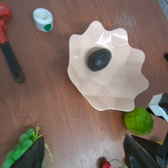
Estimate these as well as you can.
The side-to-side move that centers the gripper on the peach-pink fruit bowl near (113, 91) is 8.8 cm to the right.
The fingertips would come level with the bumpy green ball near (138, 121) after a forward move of 13.2 cm.
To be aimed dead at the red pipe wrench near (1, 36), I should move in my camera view up.
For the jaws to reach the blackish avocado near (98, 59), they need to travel 4.3 cm to the right, 2.3 cm up and 22.1 cm forward.
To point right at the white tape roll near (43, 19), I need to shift 12.4 cm to the left and 12.3 cm up.
